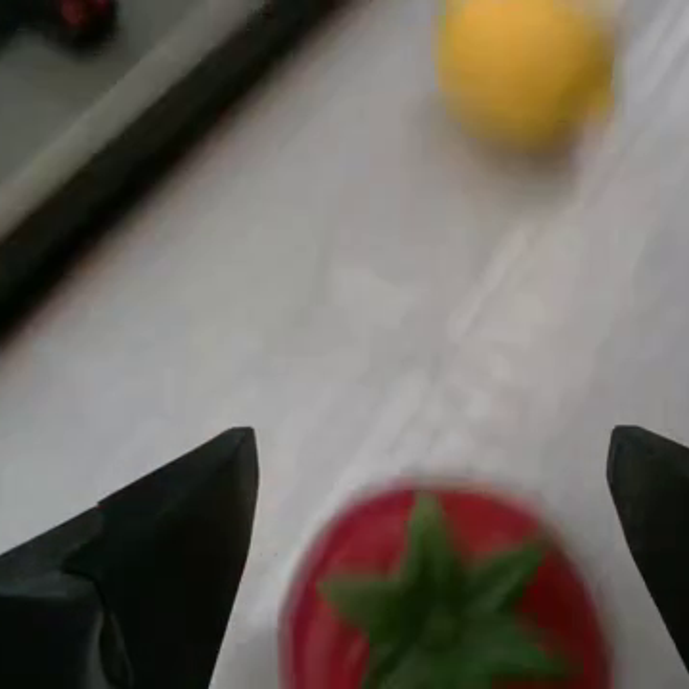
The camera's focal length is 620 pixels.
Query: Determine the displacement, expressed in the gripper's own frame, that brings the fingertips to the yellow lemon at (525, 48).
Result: In the end effector's own frame, reaching the yellow lemon at (525, 48) takes a move of 1.5 inches right, 3.1 inches up and 4.7 inches forward.
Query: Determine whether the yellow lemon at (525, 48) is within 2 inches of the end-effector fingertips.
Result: No
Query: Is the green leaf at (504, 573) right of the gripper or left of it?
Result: With the gripper as reference, the green leaf at (504, 573) sits to the right.
